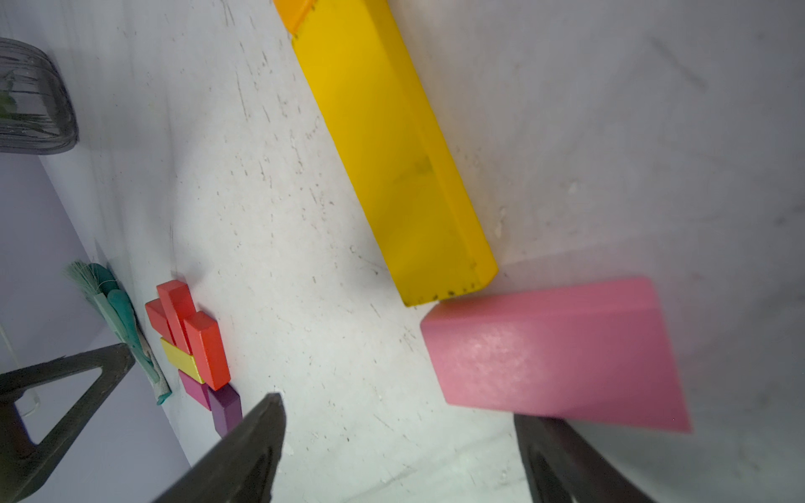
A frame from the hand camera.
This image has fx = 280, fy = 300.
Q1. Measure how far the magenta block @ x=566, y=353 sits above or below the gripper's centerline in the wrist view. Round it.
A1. Up 3 centimetres

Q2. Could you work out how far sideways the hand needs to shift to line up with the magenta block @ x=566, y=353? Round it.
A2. Right 4 centimetres

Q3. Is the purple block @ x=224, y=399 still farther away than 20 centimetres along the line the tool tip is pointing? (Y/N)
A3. N

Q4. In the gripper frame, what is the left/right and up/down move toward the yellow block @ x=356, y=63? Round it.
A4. Left 1 centimetre, then up 10 centimetres

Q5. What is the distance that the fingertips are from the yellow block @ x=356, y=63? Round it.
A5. Approx. 10 centimetres

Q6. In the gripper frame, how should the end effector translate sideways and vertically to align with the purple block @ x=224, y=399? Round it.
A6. Left 15 centimetres / down 14 centimetres

